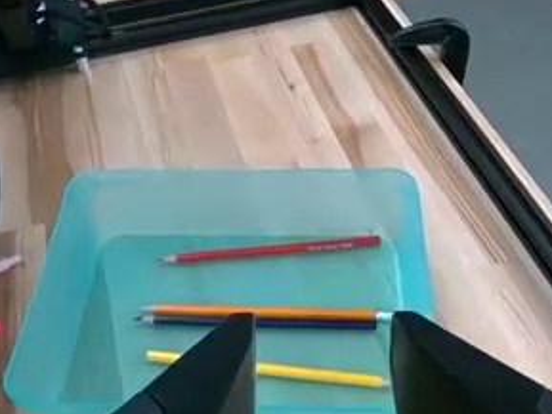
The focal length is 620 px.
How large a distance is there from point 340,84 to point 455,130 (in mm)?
127

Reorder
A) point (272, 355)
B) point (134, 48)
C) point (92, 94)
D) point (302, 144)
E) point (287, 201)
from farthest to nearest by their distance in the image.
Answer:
point (134, 48) > point (92, 94) > point (302, 144) > point (287, 201) > point (272, 355)

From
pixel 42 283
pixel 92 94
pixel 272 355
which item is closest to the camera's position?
pixel 42 283

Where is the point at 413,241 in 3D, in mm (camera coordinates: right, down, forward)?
(98, 25, 445)

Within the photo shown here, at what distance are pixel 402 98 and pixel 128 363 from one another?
36.0cm

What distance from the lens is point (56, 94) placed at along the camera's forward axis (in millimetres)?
636

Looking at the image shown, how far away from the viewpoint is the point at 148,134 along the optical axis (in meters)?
0.593

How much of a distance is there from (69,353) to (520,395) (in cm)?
40.6

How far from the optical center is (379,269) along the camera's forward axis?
1.571ft

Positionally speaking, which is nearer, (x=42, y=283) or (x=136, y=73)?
(x=42, y=283)

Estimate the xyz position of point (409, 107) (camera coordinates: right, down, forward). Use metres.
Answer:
(0.128, -0.095, 0.602)

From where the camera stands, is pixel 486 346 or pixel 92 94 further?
pixel 92 94

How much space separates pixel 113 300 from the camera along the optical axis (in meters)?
0.468

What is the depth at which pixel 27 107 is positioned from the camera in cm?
62.3

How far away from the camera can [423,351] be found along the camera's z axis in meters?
0.088

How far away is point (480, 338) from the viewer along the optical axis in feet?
1.428

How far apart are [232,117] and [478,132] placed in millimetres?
229

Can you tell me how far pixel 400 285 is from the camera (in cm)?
46.7

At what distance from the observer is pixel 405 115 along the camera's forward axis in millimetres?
594

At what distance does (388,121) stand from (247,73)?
158mm

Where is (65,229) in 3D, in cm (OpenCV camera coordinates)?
(-14.9, 1.7, 44.1)

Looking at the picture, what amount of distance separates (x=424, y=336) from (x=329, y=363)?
34.6 centimetres

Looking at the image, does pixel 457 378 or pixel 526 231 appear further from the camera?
pixel 526 231
